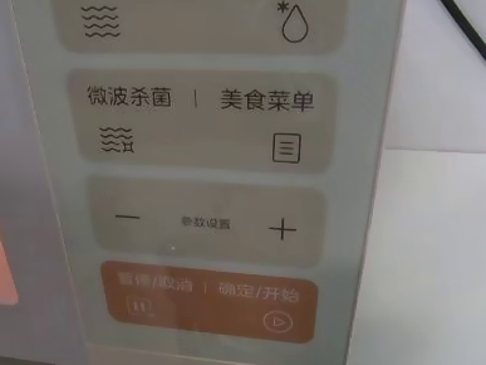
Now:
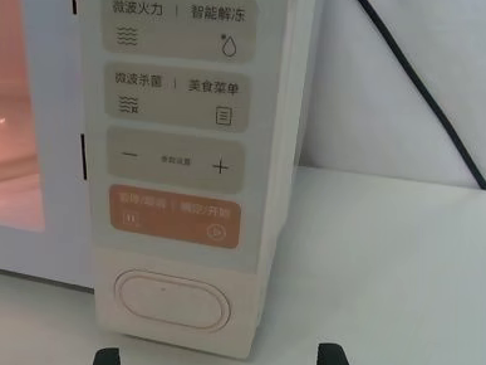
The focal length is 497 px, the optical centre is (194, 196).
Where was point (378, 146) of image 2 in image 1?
[421, 116]
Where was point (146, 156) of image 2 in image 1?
[155, 219]
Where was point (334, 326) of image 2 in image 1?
out of view
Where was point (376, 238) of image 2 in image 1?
[443, 239]
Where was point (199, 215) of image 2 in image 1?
[248, 300]
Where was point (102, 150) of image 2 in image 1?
[82, 212]
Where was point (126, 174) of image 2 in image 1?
[125, 246]
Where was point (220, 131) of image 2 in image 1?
[281, 173]
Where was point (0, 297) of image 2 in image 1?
out of view
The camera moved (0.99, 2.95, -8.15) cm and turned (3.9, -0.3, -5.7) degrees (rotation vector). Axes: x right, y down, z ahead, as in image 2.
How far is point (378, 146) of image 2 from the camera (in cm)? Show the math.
Match in image 1: (421, 116)
Lens distortion: small
With the camera's turn undone = (421, 116) rotated by (-3.9, 0.3, 5.7) degrees = (428, 173)
Shift in x = 428 - 378 = 50 px
Pixels from centre = 428 - 194 = 234 px
Depth = (focal length * move right - pixels from centre * move ahead) / shift = (497 * 0.99 - 234 * (-8.15)) / 50 = (492.03 - (-1907.1)) / 50 = 2399.13 / 50 = 48.0 cm
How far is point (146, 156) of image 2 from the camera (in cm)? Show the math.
Match in image 1: (155, 219)
Lens distortion: small
With the camera's turn undone = (155, 219) rotated by (-3.9, 0.3, 5.7) degrees = (154, 249)
Shift in y = 249 - 156 = 93 px
Pixels from centre = 249 - 196 = 53 px
Depth = (focal length * move down - pixels from centre * move ahead) / shift = (497 * 2.95 - 53 * (-8.15)) / 93 = (1466.15 - (-431.95)) / 93 = 1898.1 / 93 = 20.4 cm
